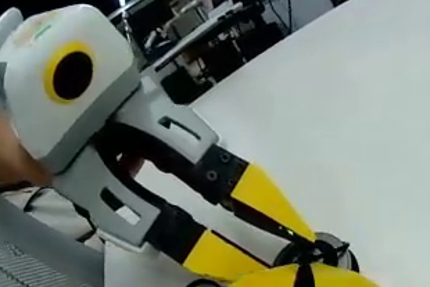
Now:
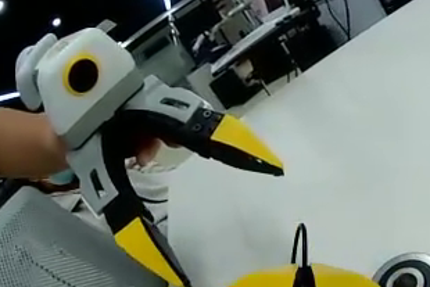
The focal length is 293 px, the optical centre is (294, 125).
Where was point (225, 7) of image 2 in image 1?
[178, 4]
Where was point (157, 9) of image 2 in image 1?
[111, 5]
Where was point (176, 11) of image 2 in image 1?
[130, 8]
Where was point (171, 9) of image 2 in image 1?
[125, 5]
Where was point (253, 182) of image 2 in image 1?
hidden
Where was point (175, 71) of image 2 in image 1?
hidden
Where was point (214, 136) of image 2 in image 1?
moved
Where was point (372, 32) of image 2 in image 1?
[316, 29]
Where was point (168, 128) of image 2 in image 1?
moved
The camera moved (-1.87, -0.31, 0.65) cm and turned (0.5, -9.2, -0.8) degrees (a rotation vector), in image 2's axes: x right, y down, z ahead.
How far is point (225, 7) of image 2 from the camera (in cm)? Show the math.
In image 1: (178, 4)
Lens distortion: too large to triangulate
Depth ≈ 435.7 cm
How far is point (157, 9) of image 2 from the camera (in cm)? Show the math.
In image 1: (111, 5)
Lens distortion: too large to triangulate
Depth ≈ 435.5 cm
